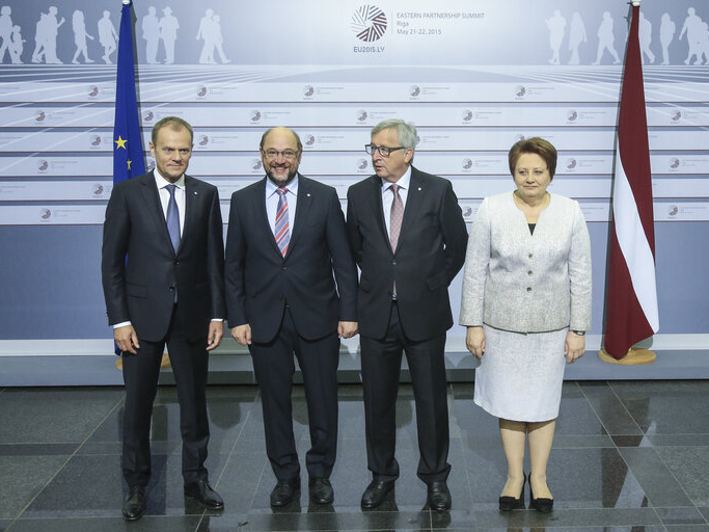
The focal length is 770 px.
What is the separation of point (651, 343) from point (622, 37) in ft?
6.66

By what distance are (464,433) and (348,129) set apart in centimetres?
211

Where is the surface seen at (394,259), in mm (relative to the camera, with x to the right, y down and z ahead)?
(161, -27, 3053)

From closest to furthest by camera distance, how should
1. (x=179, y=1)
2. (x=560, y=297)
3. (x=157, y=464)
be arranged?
(x=560, y=297)
(x=157, y=464)
(x=179, y=1)

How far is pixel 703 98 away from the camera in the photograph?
5.00 metres

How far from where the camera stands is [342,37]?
4914mm

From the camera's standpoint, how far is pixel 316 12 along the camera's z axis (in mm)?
4887

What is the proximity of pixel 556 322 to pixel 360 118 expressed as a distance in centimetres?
243

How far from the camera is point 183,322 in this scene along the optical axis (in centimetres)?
313

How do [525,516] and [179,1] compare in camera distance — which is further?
[179,1]

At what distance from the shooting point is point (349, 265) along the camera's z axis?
3160mm

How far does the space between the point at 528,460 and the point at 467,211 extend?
197cm

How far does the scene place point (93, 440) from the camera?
4.09 m

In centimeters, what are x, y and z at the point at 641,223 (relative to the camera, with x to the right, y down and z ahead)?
(180, -26, 482)

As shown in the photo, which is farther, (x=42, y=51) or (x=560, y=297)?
(x=42, y=51)

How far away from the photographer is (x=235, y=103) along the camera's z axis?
4980mm

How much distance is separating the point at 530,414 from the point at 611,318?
81.9 inches

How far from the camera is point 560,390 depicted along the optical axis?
123 inches

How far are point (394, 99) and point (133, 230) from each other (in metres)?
2.40

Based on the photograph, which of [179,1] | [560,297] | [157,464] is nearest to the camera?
[560,297]

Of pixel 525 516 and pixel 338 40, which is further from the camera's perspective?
pixel 338 40

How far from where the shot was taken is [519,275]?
9.79 feet

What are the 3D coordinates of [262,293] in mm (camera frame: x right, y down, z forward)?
(-376, 112, 3127)
